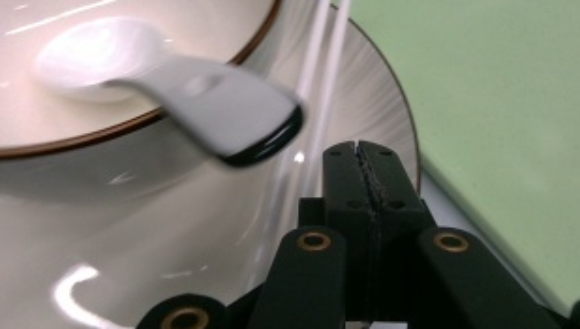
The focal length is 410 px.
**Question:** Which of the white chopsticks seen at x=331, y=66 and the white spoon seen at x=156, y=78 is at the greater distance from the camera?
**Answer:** the white chopsticks

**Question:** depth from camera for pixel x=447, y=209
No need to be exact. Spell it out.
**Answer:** one hundred fifty-eight millimetres

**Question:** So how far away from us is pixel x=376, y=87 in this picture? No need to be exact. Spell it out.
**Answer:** one hundred fifty-three millimetres

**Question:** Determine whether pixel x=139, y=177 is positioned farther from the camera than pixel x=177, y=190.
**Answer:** no

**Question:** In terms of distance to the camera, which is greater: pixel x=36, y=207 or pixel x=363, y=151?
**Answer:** pixel x=36, y=207

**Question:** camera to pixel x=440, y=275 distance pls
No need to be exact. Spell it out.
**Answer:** sixty-one millimetres

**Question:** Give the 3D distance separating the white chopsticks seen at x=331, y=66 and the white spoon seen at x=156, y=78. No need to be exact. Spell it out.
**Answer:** ninety-six millimetres

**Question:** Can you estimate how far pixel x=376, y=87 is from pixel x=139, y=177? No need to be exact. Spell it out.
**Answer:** ninety-two millimetres

